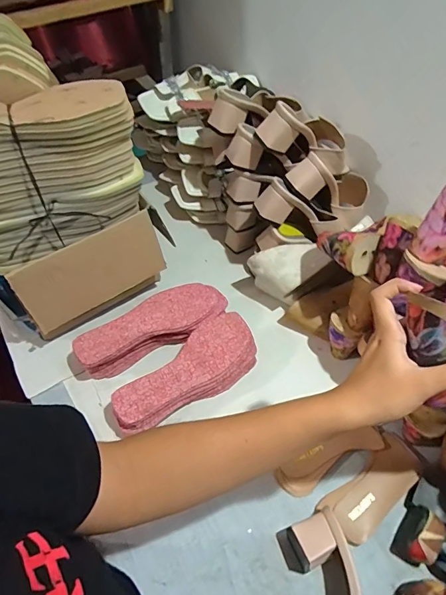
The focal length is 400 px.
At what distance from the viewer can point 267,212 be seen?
0.665 meters

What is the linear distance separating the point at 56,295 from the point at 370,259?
473 millimetres

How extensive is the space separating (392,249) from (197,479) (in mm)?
404

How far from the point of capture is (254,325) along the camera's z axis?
71.0cm

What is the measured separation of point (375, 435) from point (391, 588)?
187 millimetres

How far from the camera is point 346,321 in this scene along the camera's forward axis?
2.070ft

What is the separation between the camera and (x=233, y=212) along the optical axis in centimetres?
74.7

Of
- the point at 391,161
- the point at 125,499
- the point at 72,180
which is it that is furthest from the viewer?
the point at 391,161

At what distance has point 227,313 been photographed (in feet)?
2.192

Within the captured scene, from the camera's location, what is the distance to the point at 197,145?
2.570ft

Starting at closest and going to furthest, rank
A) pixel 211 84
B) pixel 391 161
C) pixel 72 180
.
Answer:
1. pixel 72 180
2. pixel 391 161
3. pixel 211 84

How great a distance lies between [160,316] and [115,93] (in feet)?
1.087

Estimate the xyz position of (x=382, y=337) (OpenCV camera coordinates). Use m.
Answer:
(0.135, 0.033, 0.336)

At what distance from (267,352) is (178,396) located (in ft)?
0.592

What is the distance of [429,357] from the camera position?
32.0cm

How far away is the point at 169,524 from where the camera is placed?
529mm

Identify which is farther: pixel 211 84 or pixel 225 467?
pixel 211 84

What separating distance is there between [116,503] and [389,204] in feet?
2.134

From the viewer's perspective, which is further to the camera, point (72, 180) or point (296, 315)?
point (296, 315)

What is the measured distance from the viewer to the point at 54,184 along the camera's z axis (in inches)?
20.84

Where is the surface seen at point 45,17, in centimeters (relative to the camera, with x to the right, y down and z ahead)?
(-34.6, -54.5, 77.4)

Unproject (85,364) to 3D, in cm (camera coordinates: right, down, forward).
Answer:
(-20.7, 10.1, 60.1)
